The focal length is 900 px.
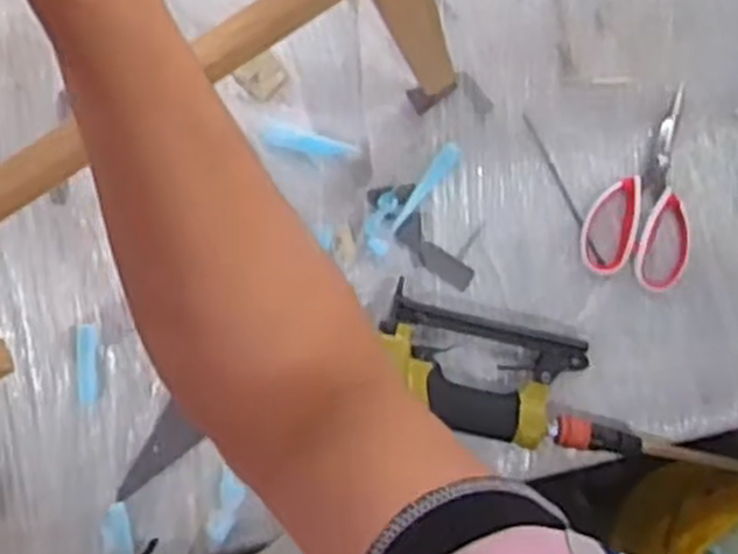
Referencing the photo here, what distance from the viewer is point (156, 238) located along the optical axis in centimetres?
32.9

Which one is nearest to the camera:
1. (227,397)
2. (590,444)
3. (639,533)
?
(227,397)

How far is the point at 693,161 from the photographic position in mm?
809

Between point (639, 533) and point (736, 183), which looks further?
point (639, 533)

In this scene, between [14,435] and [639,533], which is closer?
[14,435]

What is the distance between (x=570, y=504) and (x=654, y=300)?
2.370 feet

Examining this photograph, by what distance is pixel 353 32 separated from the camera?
0.801 m

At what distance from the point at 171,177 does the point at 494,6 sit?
0.573 m

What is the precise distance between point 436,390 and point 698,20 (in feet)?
1.382

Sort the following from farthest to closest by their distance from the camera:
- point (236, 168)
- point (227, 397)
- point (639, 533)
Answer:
point (639, 533), point (227, 397), point (236, 168)

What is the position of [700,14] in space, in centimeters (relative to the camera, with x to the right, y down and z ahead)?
(31.4, -24.8, 81.2)

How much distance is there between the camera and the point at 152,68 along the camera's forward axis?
28.1cm

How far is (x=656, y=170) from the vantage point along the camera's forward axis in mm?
808

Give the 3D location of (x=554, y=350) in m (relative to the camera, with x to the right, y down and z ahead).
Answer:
(0.162, 0.062, 0.787)

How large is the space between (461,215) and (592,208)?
121 mm

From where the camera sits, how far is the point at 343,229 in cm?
80.9

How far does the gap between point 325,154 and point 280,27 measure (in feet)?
0.916

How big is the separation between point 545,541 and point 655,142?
576 mm

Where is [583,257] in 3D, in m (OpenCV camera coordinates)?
(0.196, -0.019, 0.815)

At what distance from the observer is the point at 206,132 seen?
0.987 ft

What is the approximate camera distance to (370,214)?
31.62 inches

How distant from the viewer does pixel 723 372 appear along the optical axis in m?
0.821

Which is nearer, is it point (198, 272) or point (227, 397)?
point (198, 272)
